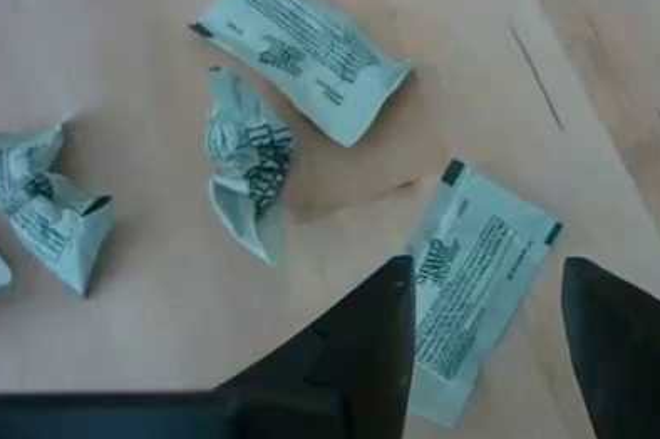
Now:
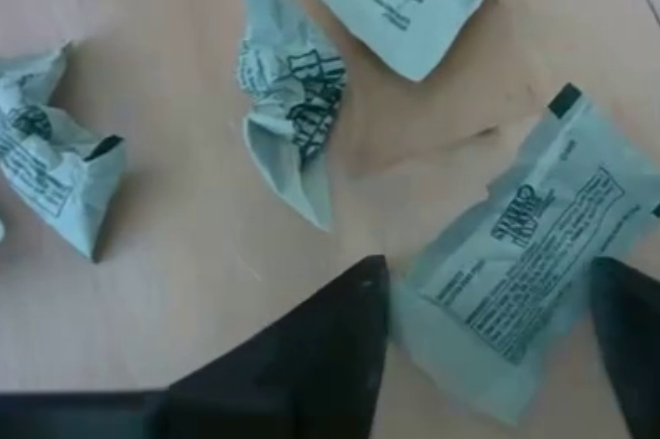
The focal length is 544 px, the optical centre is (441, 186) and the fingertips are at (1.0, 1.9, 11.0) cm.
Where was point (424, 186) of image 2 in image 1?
[358, 229]
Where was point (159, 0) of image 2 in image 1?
[140, 83]
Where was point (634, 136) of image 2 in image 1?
[520, 189]
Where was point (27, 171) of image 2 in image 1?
[33, 226]
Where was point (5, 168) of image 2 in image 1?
[15, 224]
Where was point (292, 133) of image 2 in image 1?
[248, 190]
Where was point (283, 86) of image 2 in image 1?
[242, 152]
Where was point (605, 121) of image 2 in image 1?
[489, 184]
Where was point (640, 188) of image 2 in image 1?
[530, 227]
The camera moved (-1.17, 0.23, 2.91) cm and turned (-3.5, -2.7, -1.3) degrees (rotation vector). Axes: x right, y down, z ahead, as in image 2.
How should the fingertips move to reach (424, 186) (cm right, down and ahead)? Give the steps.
Same point in image 1: (358, 229)
Lens distortion: small
Corrected for the turn = (358, 229) rotated by (3.5, 2.7, 1.3) degrees = (384, 194)
Parallax in x = 384 - 424 = -40 px
Pixels from centre = 384 - 441 = -57 px
Depth = (focal length * move right - pixels from centre * move ahead) / parallax = (544 * (-1.17) - (-57) * 2.91) / (-40) = (-636.48 - (-165.87)) / (-40) = -470.61 / (-40) = 11.8 cm
Right of the camera = (x - centre x) * depth / focal length = (424 - 441) * 11.8 / 544 = -0.4 cm
Down from the camera = (y - centre y) * depth / focal length = (186 - 186) * 11.8 / 544 = 0.0 cm
Offset = (right, down, depth) - fingertips = (-0.4, 0.0, 11.8) - (1.0, 1.9, 11.0) = (-1.4, -1.9, 0.8) cm
Would the fingertips close on that exact spot? maybe
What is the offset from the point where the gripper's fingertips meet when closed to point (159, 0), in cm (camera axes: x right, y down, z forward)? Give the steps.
Same point in image 1: (140, 83)
Lens distortion: small
Corrected for the turn = (140, 83) rotated by (3.5, 2.7, 1.3) degrees = (172, 45)
Parallax in y = 45 - 0 = 45 px
Pixels from centre = 45 - 186 = -141 px
Depth = (focal length * move down - pixels from centre * move ahead) / parallax = (544 * 0.23 - (-141) * 2.91) / 45 = (125.12 - (-410.31)) / 45 = 535.43 / 45 = 11.9 cm
Right of the camera = (x - centre x) * depth / focal length = (159 - 441) * 11.9 / 544 = -6.2 cm
Down from the camera = (y - centre y) * depth / focal length = (0 - 186) * 11.9 / 544 = -4.1 cm
Offset = (right, down, depth) - fingertips = (-6.2, -4.1, 11.9) - (1.0, 1.9, 11.0) = (-7.2, -6.0, 0.9) cm
Would the fingertips close on that exact spot? no
